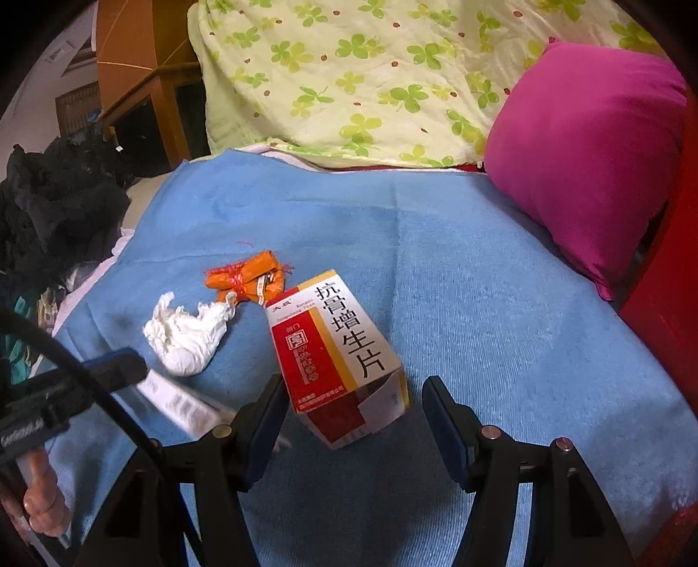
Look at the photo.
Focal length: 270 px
[request] What's the grasp width for the red box (cm)? Number only.
[reply] 4.5
